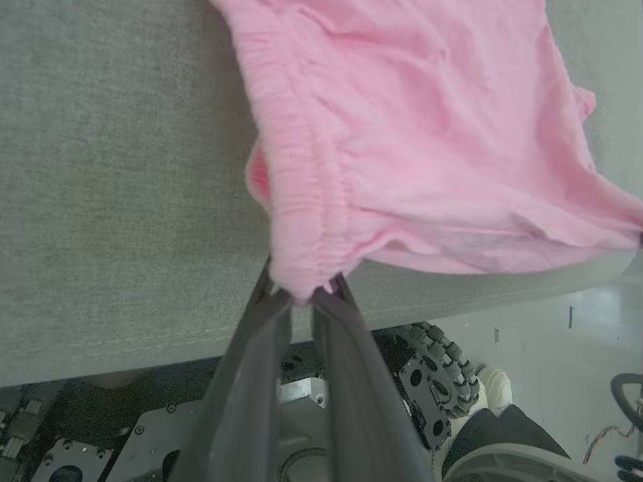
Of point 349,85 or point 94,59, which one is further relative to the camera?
point 349,85

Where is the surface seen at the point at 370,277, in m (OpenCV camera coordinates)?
(0.029, 0.021, 0.203)

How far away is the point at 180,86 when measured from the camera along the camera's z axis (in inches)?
4.60

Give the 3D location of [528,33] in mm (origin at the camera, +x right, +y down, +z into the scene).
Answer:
(145, -146, 235)

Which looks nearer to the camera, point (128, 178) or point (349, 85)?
point (128, 178)

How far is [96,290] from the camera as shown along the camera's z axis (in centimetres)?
11.5

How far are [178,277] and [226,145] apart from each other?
5.8cm

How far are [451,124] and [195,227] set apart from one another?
0.148 m

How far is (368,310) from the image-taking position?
20.4 cm

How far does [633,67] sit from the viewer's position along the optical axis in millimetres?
401

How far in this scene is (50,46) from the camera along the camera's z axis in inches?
3.63

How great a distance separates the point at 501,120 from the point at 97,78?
22.8cm

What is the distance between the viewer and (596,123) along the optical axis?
0.333 metres

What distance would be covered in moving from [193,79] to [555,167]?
0.271 metres

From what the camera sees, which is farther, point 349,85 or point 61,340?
point 349,85

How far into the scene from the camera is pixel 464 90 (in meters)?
0.201

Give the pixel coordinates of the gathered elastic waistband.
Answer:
(296, 166)

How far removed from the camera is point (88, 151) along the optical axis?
10.5 centimetres
